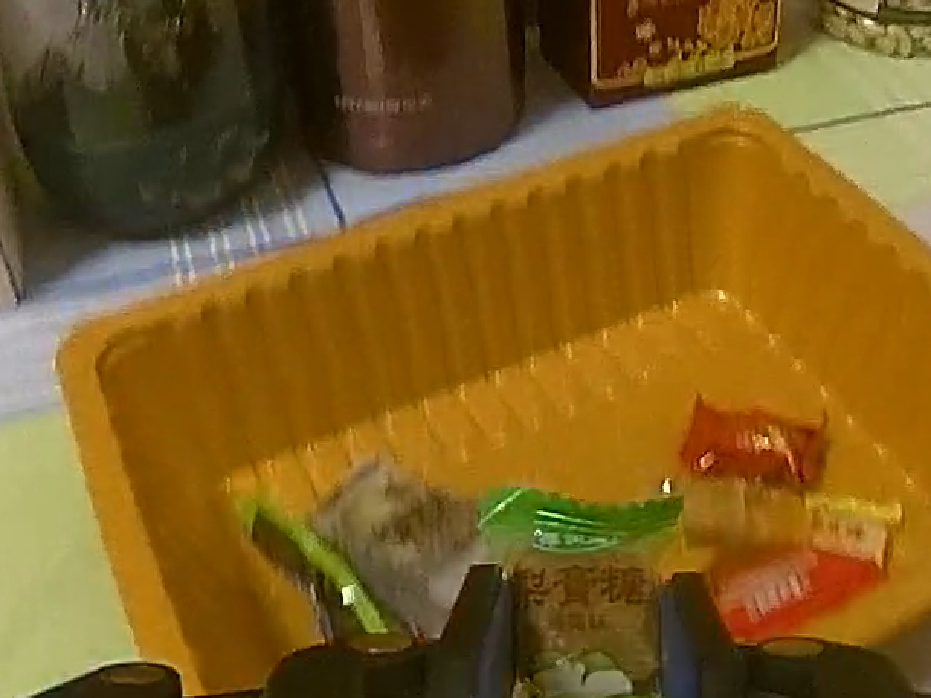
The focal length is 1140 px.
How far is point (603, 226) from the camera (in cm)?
42.3
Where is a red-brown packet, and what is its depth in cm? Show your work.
Pixel: (754, 443)
Endpoints: (686, 433), (823, 461)
Span in the image = √((823 − 686)² + (461 − 433)²) = 140 px
Physical span ≈ 4.9 cm
Distance = focal length × physical span / span in the image = 1140 × 4.9 / 140 = 39.9 cm
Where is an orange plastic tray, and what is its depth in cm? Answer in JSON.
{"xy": [542, 326], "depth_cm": 42.6}
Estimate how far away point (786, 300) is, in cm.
43.0
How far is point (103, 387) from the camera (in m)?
0.334
